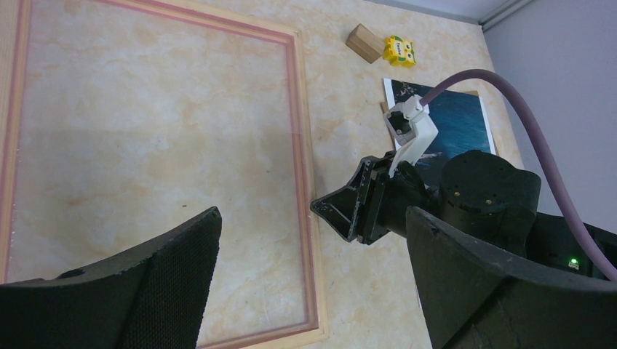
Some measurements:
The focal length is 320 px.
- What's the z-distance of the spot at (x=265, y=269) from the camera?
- Somewhere near 15.4 in.
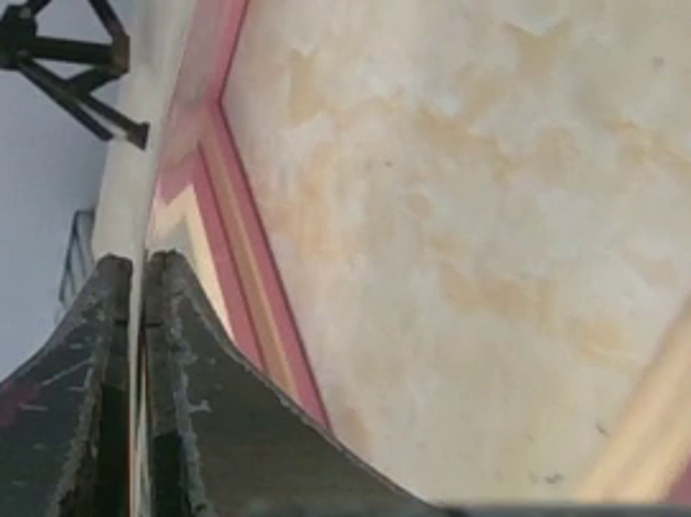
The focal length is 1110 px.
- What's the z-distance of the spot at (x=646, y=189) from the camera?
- Somewhere near 8.4 in.
